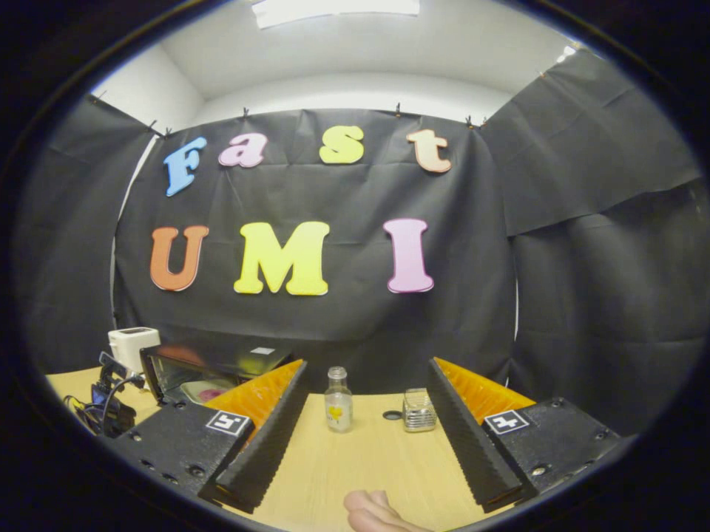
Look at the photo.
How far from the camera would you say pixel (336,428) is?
15.9 inches.
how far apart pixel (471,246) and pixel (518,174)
17.5 inches.
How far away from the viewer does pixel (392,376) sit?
30.3 inches.
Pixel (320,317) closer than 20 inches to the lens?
No.
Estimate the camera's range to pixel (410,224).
34.4 inches.
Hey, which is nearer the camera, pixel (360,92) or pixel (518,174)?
Pixel (518,174).
